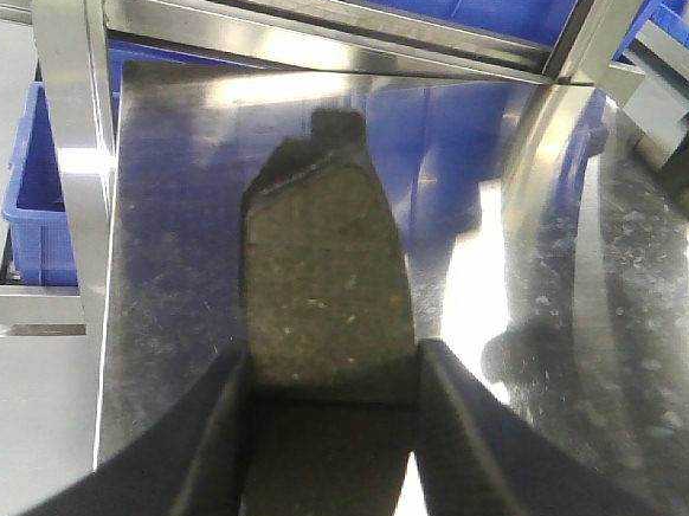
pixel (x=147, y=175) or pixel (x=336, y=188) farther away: pixel (x=147, y=175)
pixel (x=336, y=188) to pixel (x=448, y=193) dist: 0.469 m
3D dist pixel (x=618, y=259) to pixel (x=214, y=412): 0.521 m
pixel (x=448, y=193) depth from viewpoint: 0.560 m
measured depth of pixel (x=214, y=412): 0.088 m
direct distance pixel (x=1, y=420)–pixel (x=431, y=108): 1.060 m
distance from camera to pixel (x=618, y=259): 0.535 m
